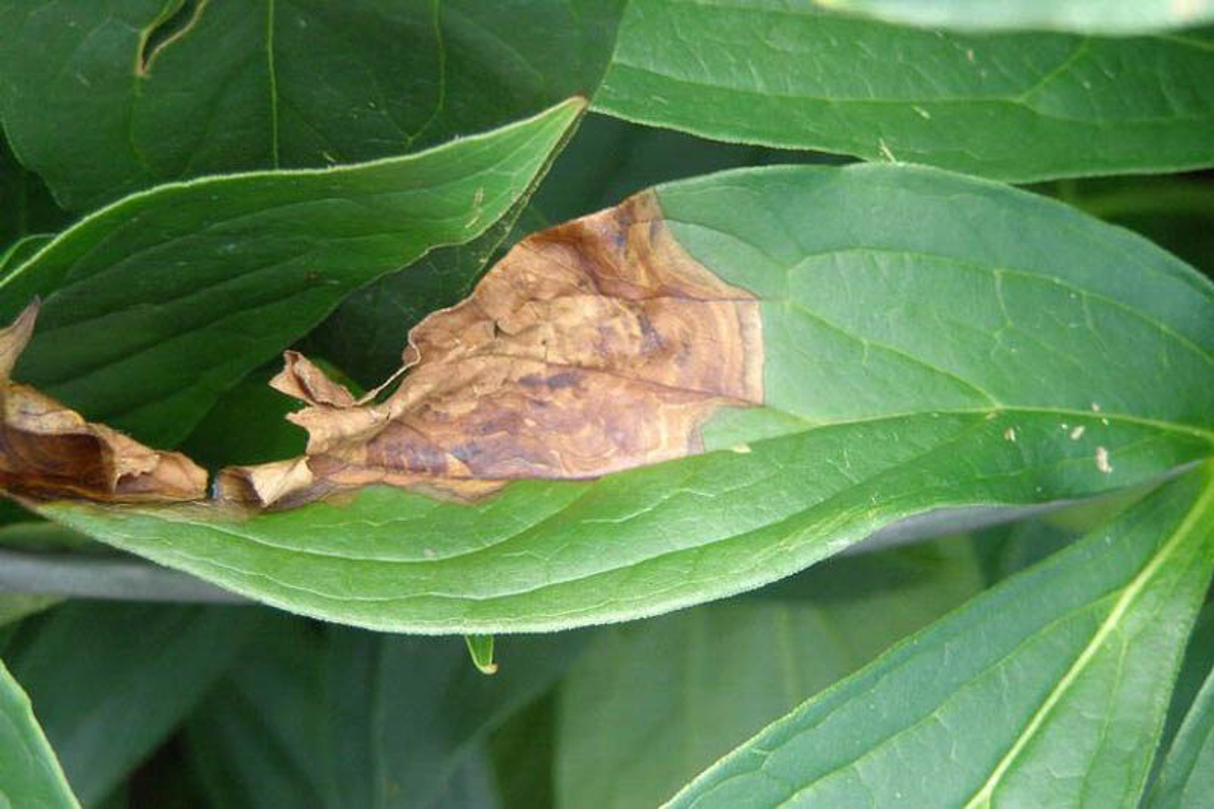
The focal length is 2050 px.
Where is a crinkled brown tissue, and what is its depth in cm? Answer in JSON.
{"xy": [536, 371], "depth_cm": 18.3}
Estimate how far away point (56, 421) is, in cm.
17.2
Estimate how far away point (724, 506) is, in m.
0.179
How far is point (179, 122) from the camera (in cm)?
17.7
